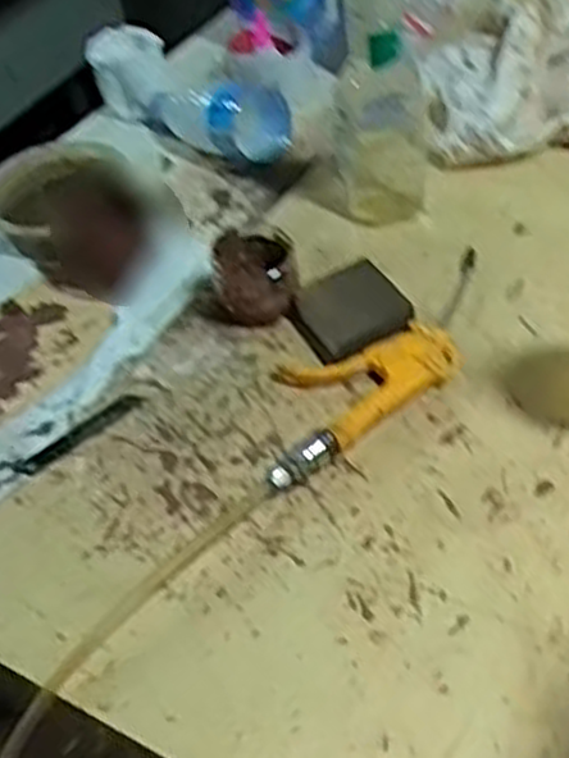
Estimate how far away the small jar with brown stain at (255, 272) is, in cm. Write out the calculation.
Opposite edges: (255, 233), (254, 327)
Real span: about 7.0 cm
Span in pixels = sqrt((255 - 254)^2 + (327 - 233)^2) = 94 px
Focal length: about 1010 px
Distance = focal length * real span / span in pixels = 1010 * 7.0 / 94 = 75.2 cm
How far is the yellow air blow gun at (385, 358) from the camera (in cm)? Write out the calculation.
Opposite edges: (474, 249), (270, 490)
Real span: about 22.2 cm
Span in pixels = sqrt((474 - 270)^2 + (490 - 249)^2) = 316 px
Distance = focal length * real span / span in pixels = 1010 * 22.2 / 316 = 71.0 cm
